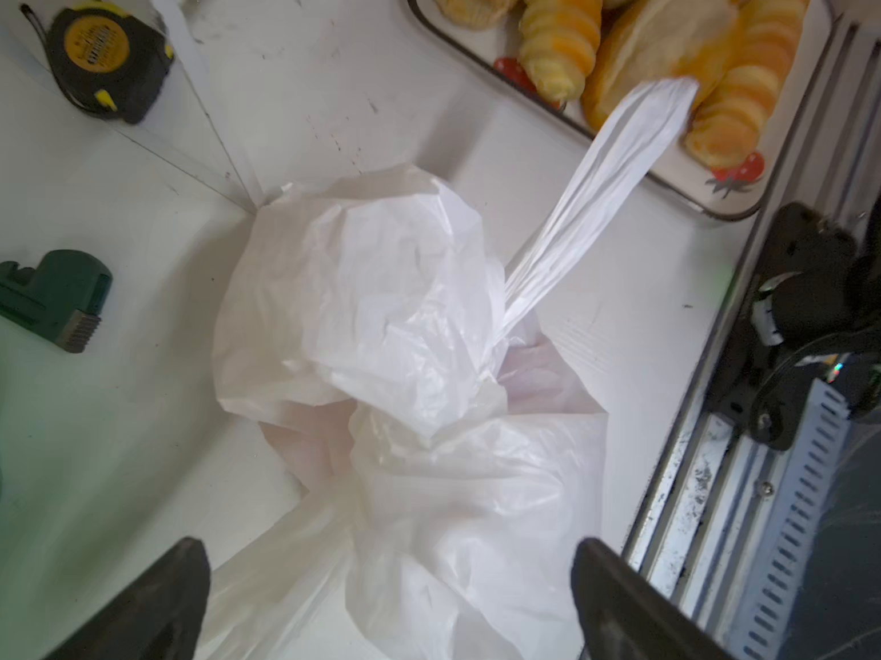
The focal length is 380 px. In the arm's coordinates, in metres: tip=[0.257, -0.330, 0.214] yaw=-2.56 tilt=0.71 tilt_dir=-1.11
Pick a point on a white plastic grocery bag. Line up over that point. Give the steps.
White plastic grocery bag: at (379, 298)
Spot straight below the gripper: (362, 484)
Gap right in the picture ≈ -0.002 m
Gap up in the picture ≈ 0.068 m
Picture right, in the arm's axes = (cos(yaw), sin(yaw)) = (cos(-2.56), sin(-2.56)) = (-0.836, -0.549)
Picture up, in the arm's axes = (-sin(yaw), cos(yaw)) = (0.549, -0.836)
Move = gap right × picture right + gap up × picture up = -0.002 × (-0.836, -0.549) + 0.068 × (0.549, -0.836) = (0.039, -0.056) m
Target = tip + move = (0.257, -0.330) + (0.039, -0.056) = (0.296, -0.386) m
Length of the move = √(0.039² + (-0.056)²) = 0.068 m
Lined up to begin with (within 0.02 m)? 0.068 ≥ 0.02, so no
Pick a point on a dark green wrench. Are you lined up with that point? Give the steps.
Dark green wrench: at (40, 298)
Spot straight below the gripper: (362, 484)
Gap right in the picture ≈ -0.218 m
Gap up in the picture ≈ 0.117 m
Picture right, in the arm's axes = (cos(yaw), sin(yaw)) = (cos(-2.56), sin(-2.56)) = (-0.836, -0.549)
Picture up, in the arm's axes = (-sin(yaw), cos(yaw)) = (0.549, -0.836)
Move = gap right × picture right + gap up × picture up = -0.218 × (-0.836, -0.549) + 0.117 × (0.549, -0.836) = (0.246, 0.022) m
Target = tip + move = (0.257, -0.330) + (0.246, 0.022) = (0.503, -0.308) m
Length of the move = √(0.246² + 0.022²) = 0.247 m
Lined up (within 0.02 m)? 0.247 ≥ 0.02, so no
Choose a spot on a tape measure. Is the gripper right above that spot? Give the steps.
Tape measure: at (106, 59)
Spot straight below the gripper: (362, 484)
Gap right in the picture ≈ -0.186 m
Gap up in the picture ≈ 0.276 m
Picture right, in the arm's axes = (cos(yaw), sin(yaw)) = (cos(-2.56), sin(-2.56)) = (-0.836, -0.549)
Picture up, in the arm's axes = (-sin(yaw), cos(yaw)) = (0.549, -0.836)
Move = gap right × picture right + gap up × picture up = -0.186 × (-0.836, -0.549) + 0.276 × (0.549, -0.836) = (0.307, -0.129) m
Target = tip + move = (0.257, -0.330) + (0.307, -0.129) = (0.564, -0.459) m
Length of the move = √(0.307² + (-0.129)²) = 0.333 m
Lined up (within 0.02 m)? 0.333 ≥ 0.02, so no
